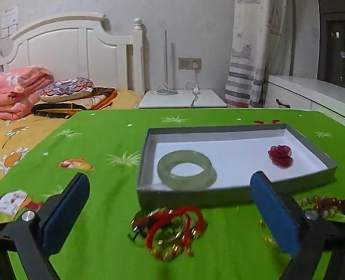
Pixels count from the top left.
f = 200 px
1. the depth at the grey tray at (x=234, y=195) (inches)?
approx. 8.6 inches
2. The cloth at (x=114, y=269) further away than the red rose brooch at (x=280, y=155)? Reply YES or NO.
NO
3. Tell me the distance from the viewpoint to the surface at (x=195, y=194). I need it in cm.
approx. 21.3 centimeters
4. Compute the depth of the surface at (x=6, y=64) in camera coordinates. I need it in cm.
approx. 129.5 centimeters
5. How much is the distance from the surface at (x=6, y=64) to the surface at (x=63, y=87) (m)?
approx. 1.083 meters
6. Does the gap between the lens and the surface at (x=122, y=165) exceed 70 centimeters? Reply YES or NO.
NO
